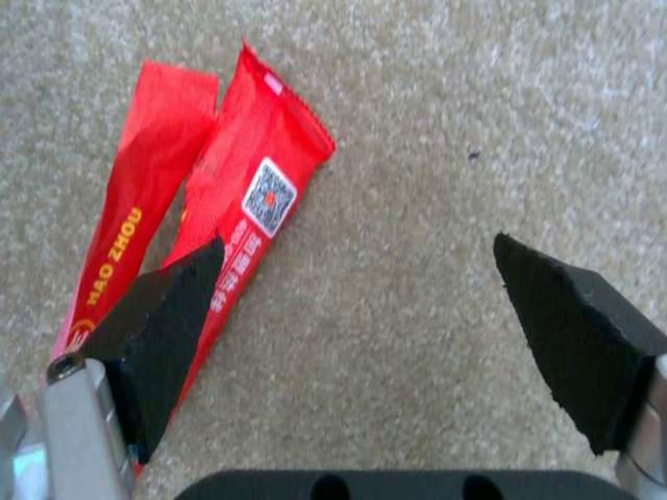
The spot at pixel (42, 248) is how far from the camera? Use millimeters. 182
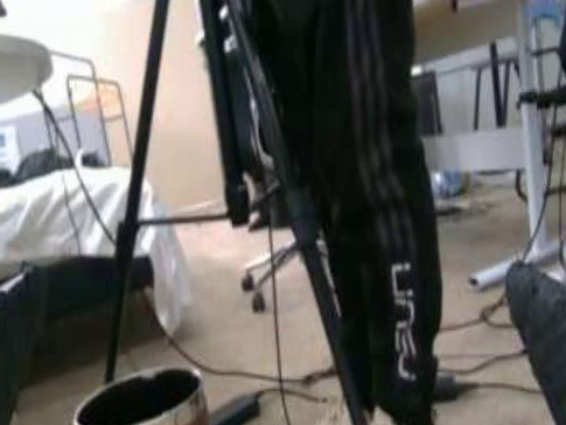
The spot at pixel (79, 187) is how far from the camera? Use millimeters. 1976
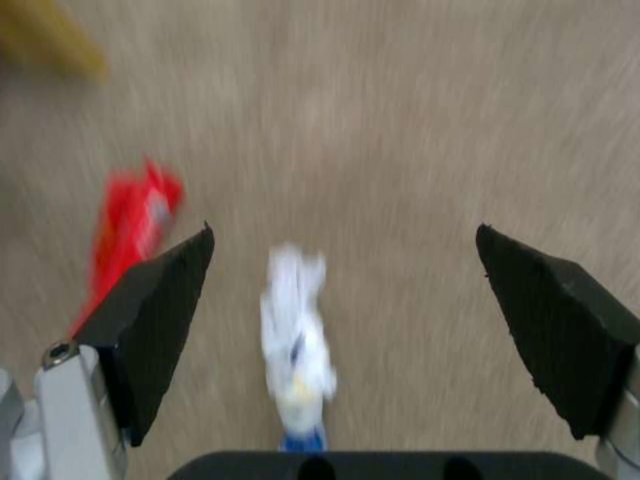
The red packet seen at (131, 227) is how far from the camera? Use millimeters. 367
